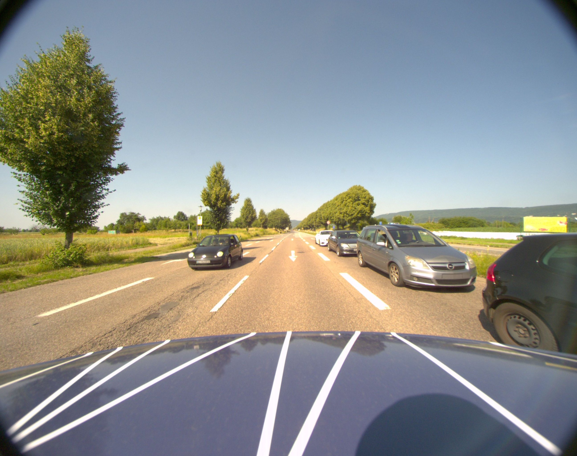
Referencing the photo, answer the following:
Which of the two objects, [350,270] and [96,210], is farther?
[96,210]

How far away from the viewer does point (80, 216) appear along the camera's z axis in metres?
9.81

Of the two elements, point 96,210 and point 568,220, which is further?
point 568,220

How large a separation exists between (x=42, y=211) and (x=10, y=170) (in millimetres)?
1781

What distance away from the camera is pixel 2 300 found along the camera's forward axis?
218 inches

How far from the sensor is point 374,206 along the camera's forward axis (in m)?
68.0

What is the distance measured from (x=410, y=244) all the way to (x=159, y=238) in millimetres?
40135

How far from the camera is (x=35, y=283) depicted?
7.18 meters

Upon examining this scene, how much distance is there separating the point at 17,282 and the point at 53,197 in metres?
3.59

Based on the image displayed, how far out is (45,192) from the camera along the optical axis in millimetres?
8835

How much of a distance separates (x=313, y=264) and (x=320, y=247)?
28.1 feet

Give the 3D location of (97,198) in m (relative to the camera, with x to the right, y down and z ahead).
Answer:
(-9.85, -1.65, 10.41)

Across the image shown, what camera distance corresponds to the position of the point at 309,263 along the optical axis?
32.3 feet

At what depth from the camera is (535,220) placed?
68.9ft

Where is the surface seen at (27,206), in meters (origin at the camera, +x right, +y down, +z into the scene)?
(-11.12, -0.98, 8.58)

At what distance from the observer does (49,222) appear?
906cm

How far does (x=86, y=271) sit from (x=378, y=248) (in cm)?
1246

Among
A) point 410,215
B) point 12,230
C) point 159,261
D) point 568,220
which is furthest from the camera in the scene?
point 12,230

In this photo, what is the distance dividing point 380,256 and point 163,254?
1592 cm

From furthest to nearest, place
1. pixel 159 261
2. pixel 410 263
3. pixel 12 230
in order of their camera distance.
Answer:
pixel 12 230
pixel 159 261
pixel 410 263

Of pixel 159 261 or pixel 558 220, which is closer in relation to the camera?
pixel 159 261

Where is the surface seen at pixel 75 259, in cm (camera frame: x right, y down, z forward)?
(-980, 136, 928)

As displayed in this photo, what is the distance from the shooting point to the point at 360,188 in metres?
70.0
